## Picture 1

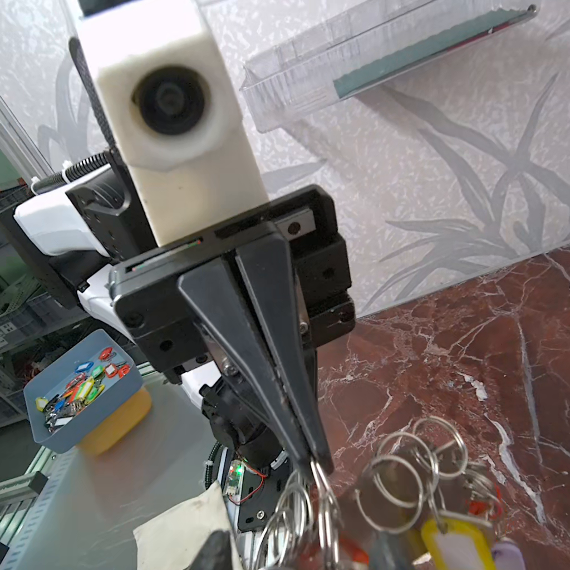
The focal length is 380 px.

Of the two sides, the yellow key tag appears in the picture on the right.
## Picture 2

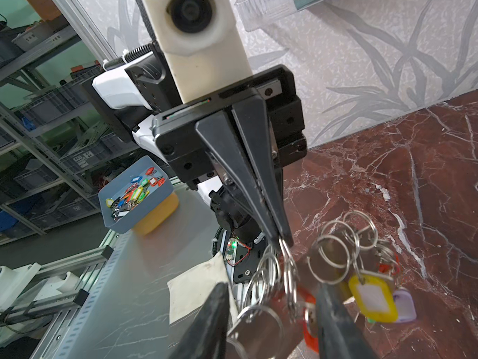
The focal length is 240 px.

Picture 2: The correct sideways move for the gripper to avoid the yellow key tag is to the left.
